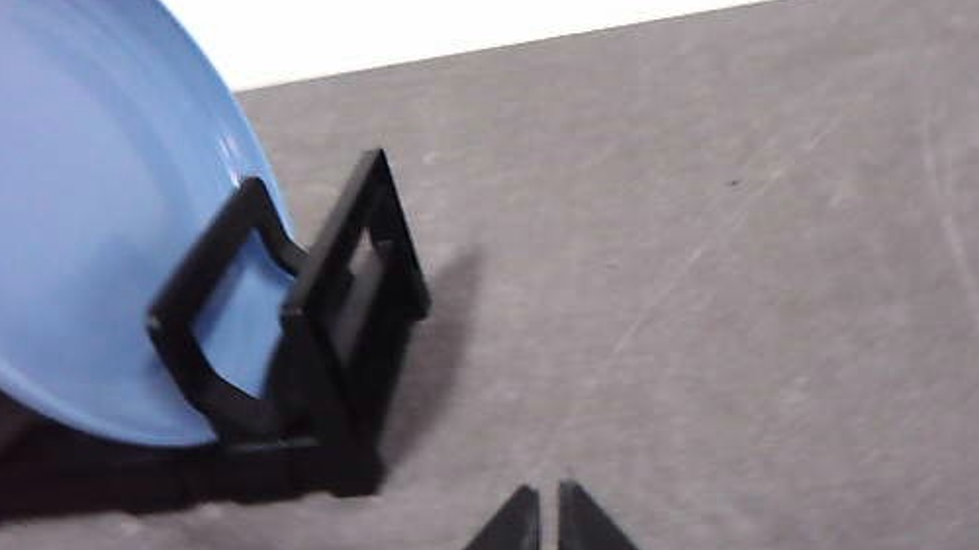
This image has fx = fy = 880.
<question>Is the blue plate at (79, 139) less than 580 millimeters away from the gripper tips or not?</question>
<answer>Yes</answer>
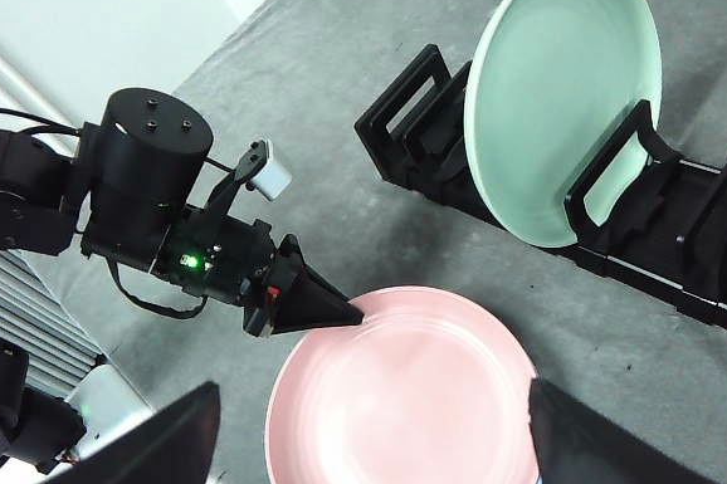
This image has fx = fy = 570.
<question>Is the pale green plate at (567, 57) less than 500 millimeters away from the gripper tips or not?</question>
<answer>Yes</answer>
